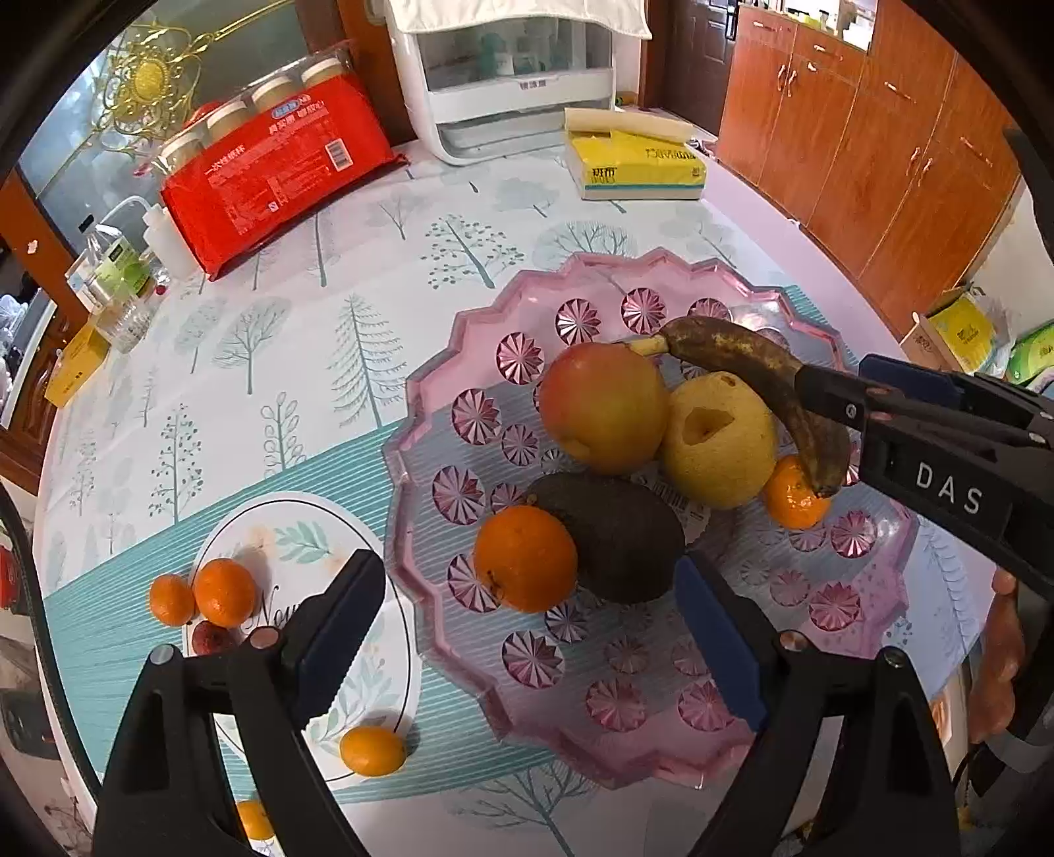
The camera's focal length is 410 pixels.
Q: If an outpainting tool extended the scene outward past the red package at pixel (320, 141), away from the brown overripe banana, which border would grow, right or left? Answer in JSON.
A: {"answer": "left"}
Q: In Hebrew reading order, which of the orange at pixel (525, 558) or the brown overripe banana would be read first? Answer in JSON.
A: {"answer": "the brown overripe banana"}
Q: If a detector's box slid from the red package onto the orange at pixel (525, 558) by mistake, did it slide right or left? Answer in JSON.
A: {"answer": "right"}
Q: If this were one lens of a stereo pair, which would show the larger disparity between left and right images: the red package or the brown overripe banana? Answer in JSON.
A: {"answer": "the brown overripe banana"}
